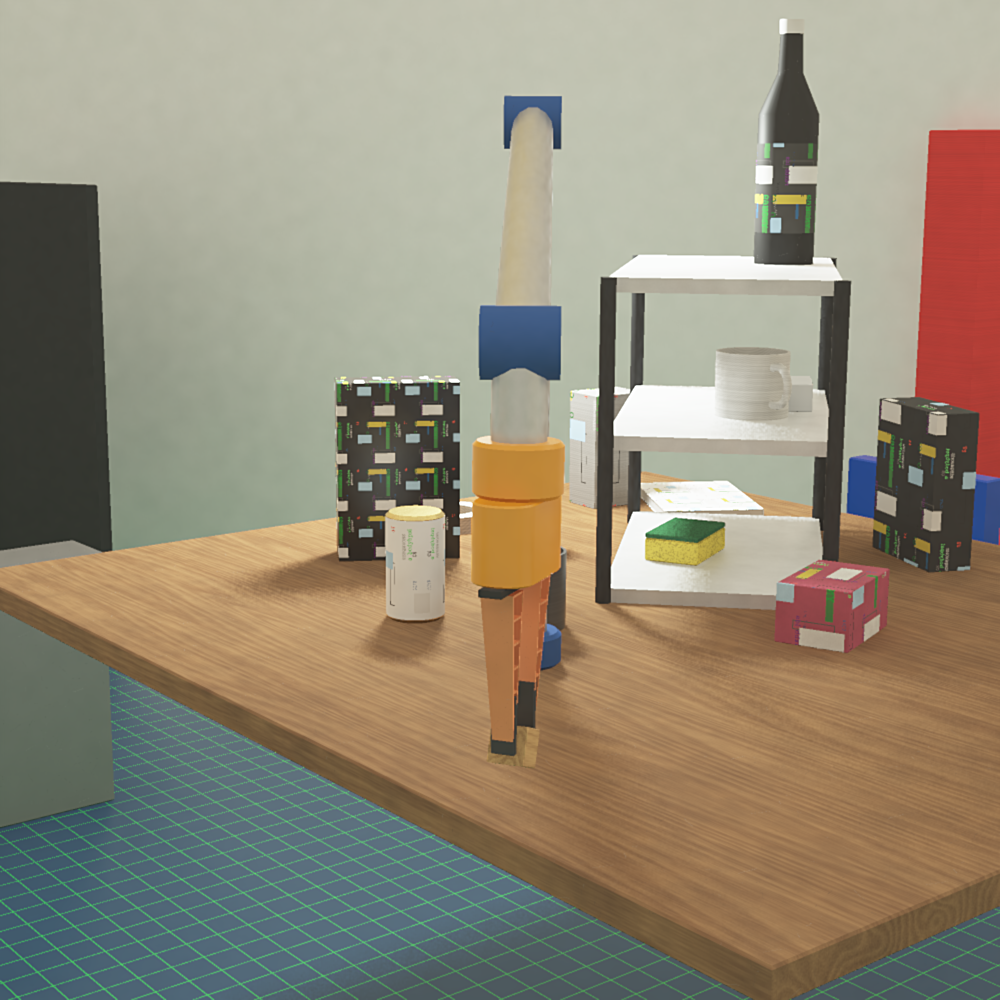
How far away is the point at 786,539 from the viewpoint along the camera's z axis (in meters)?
2.233

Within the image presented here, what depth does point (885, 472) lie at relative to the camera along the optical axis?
7.291ft

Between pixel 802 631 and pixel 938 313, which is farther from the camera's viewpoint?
pixel 938 313

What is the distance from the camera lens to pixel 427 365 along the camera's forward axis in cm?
532.5

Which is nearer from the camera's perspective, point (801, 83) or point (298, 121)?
point (801, 83)

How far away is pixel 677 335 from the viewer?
5262mm

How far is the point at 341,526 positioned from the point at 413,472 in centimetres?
11.5

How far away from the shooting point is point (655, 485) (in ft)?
8.546

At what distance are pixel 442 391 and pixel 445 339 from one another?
10.440 ft

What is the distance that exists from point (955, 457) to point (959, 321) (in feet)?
10.283

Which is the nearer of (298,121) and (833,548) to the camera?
(833,548)

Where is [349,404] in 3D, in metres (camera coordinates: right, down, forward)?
(-0.190, -0.120, 2.133)

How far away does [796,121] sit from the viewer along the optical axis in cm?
209.4

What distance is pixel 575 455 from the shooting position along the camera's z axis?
252.9 cm

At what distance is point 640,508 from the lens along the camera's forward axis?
2.512m

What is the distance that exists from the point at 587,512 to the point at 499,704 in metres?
1.272

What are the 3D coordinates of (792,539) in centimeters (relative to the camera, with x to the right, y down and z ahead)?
(38.6, 5.2, 223.3)
